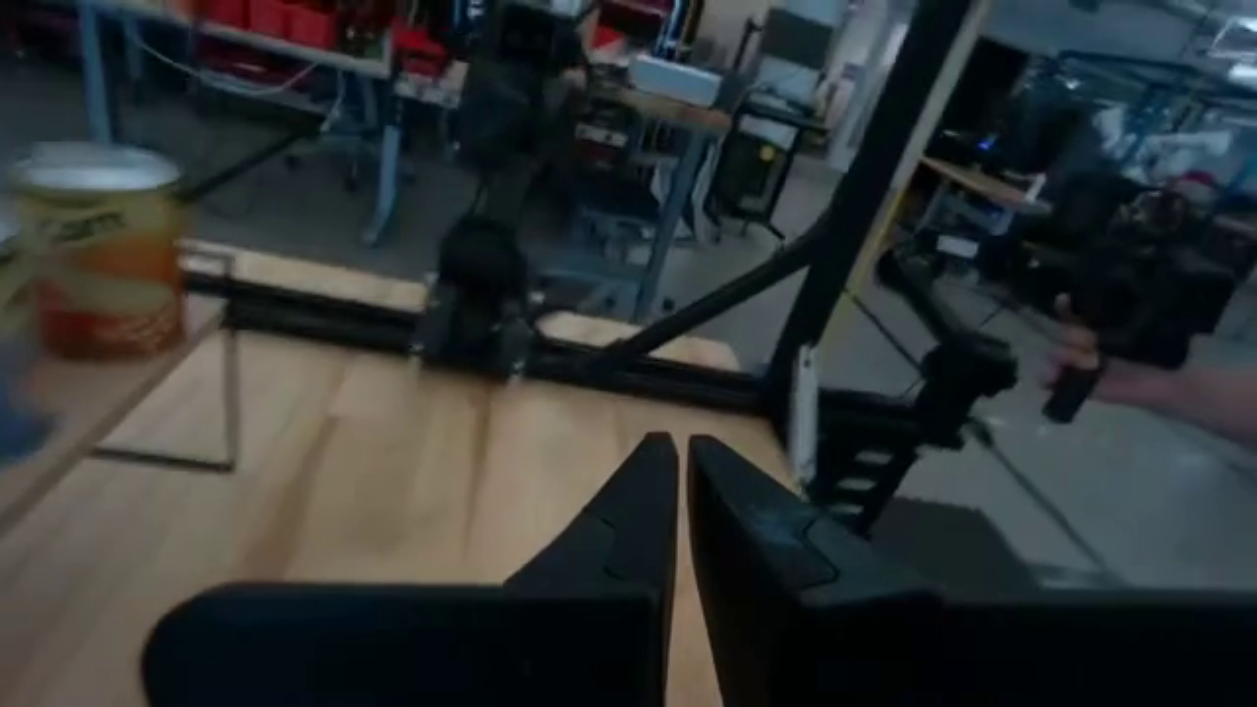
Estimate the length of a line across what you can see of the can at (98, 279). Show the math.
Actual size: about 11.5 cm
Edges: (95, 144), (101, 360)
Size in pixels = sqrt((101 - 95)^2 + (360 - 144)^2) = 216 px
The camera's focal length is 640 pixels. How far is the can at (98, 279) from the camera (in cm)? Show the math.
Depth = focal length * actual size / size in pixels = 640 * 11.5 / 216 = 34.1 cm
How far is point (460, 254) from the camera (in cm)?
63.6
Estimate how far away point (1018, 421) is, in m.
3.447
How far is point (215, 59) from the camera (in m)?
3.079
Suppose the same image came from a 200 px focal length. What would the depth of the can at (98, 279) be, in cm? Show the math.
Depth = focal length * actual size / size in pixels = 200 * 11.5 / 216 = 10.6 cm
